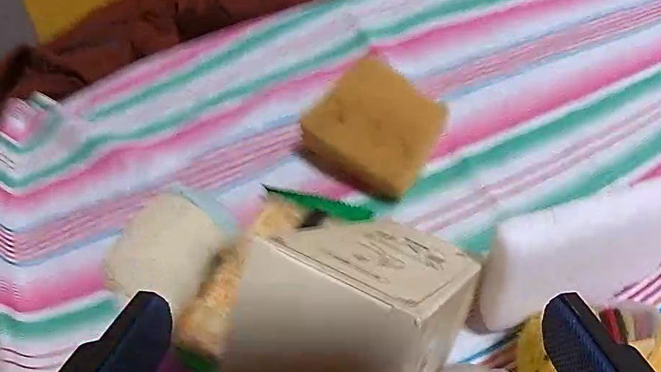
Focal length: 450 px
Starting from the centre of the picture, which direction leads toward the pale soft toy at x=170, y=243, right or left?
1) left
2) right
1
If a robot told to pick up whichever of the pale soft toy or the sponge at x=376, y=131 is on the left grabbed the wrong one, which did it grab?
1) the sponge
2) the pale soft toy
1
